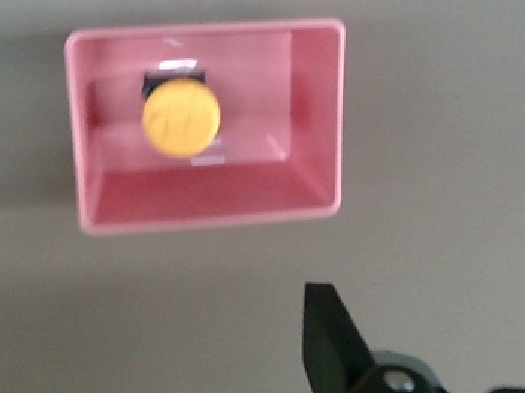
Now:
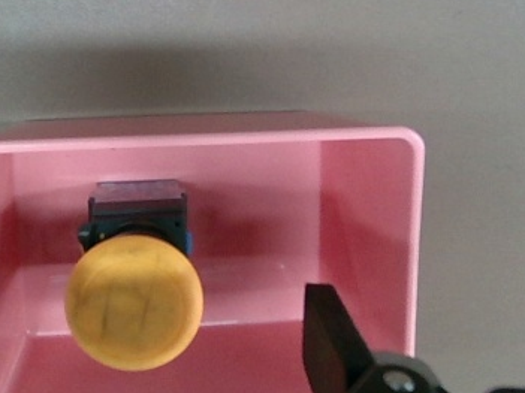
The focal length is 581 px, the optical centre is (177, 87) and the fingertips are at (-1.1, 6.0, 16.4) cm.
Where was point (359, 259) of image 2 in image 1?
[311, 113]
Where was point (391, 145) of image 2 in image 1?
[326, 31]
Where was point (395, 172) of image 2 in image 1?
[329, 50]
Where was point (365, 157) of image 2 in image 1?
[312, 42]
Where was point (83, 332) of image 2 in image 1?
[153, 133]
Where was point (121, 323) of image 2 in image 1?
[175, 127]
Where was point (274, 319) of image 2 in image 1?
[261, 159]
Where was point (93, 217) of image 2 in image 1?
[149, 81]
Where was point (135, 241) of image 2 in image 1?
[181, 82]
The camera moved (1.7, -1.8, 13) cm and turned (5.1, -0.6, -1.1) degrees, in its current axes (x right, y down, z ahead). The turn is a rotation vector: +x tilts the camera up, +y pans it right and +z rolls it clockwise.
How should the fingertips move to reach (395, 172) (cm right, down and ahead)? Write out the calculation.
In image 1: (329, 50)
Lens distortion: small
Corrected for the turn = (329, 50) rotated by (-5.1, 0.6, 1.1) degrees = (335, 105)
Disparity in y = 105 - 172 = -67 px
Pixels from centre = 105 - 87 = 18 px
Depth = (focal length * move down - pixels from centre * move ahead) / disparity = (581 * (-1.8) - 18 * 13) / (-67) = (-1045.8 - 234) / (-67) = -1279.8 / (-67) = 19.1 cm
Right of the camera = (x - centre x) * depth / focal length = (395 - 177) * 19.1 / 581 = 7.2 cm
Down from the camera = (y - centre y) * depth / focal length = (172 - 87) * 19.1 / 581 = 2.8 cm
From the fingertips = (right, down, depth) - fingertips = (7.2, 2.8, 19.1) - (-1.1, 6.0, 16.4) = (8.3, -3.2, 2.7) cm
Would the fingertips close on that exact spot? no
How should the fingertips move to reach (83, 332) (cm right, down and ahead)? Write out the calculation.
In image 1: (153, 133)
Lens distortion: small
Corrected for the turn = (153, 133) rotated by (-5.1, 0.6, 1.1) degrees = (157, 185)
Disparity in y = 185 - 332 = -147 px
Pixels from centre = 185 - 87 = 98 px
Depth = (focal length * move down - pixels from centre * move ahead) / disparity = (581 * (-1.8) - 98 * 13) / (-147) = (-1045.8 - 1274) / (-147) = -2319.8 / (-147) = 15.8 cm
Right of the camera = (x - centre x) * depth / focal length = (83 - 177) * 15.8 / 581 = -2.6 cm
Down from the camera = (y - centre y) * depth / focal length = (332 - 87) * 15.8 / 581 = 6.7 cm
From the fingertips = (right, down, depth) - fingertips = (-2.6, 6.7, 15.8) - (-1.1, 6.0, 16.4) = (-1.5, 0.7, -0.6) cm
Would the fingertips close on that exact spot? yes
